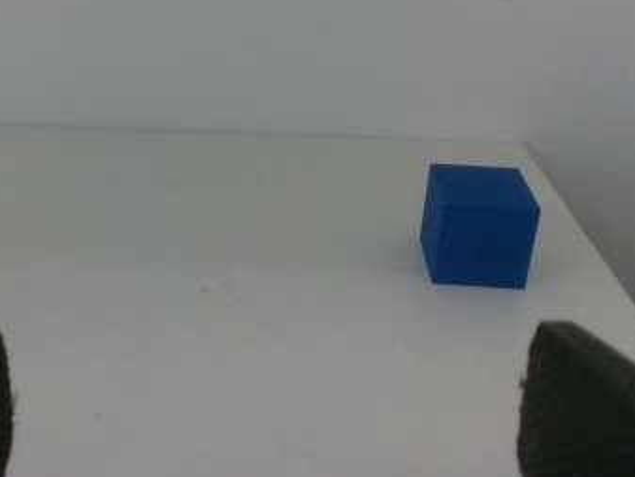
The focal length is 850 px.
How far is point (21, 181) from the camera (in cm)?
58.5
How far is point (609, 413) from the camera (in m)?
0.095
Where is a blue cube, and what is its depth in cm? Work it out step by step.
Location: (481, 225)
Opposite edges: (475, 284), (484, 166)
Span in the image = sqrt((484 - 475)^2 + (284 - 166)^2) = 118 px
True span: about 7.1 cm
Depth = focal length * true span / span in the image = 850 * 7.1 / 118 = 51.1 cm
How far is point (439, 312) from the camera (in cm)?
45.9
